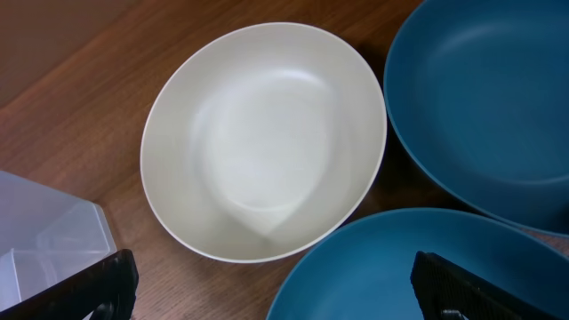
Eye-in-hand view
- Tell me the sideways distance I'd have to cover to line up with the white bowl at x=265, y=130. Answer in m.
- 0.017 m to the left.
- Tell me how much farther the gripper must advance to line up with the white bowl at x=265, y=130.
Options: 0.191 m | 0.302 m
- 0.191 m
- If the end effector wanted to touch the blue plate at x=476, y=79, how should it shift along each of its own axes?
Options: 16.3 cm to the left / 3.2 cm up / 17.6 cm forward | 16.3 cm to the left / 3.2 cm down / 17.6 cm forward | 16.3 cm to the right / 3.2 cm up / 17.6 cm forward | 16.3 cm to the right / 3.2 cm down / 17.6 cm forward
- 16.3 cm to the right / 3.2 cm up / 17.6 cm forward
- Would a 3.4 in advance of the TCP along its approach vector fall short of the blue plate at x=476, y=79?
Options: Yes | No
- Yes
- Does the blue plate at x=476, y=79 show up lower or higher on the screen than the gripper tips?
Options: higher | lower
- higher
